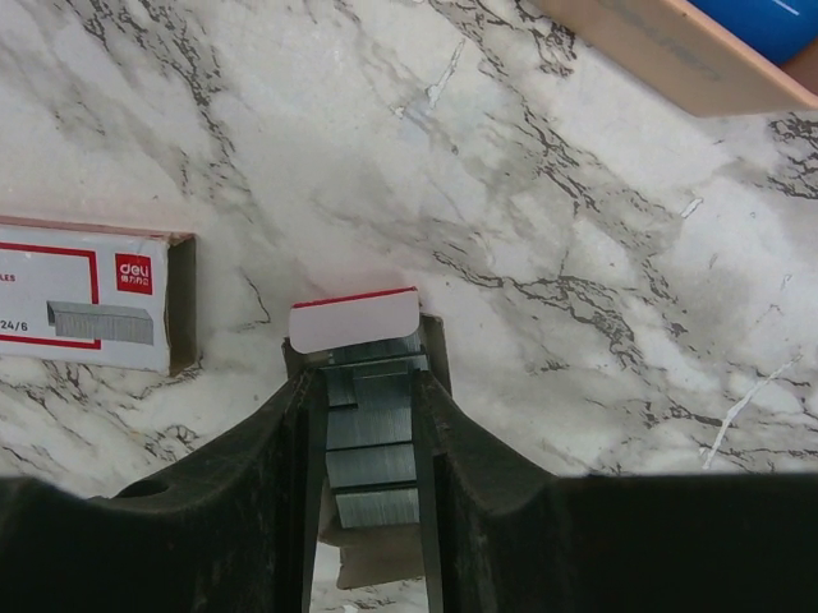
the red-and-white box @ (50, 290) depth value: 0.142 meters
the red-and-white box @ (50, 290) horizontal side vs hand: left
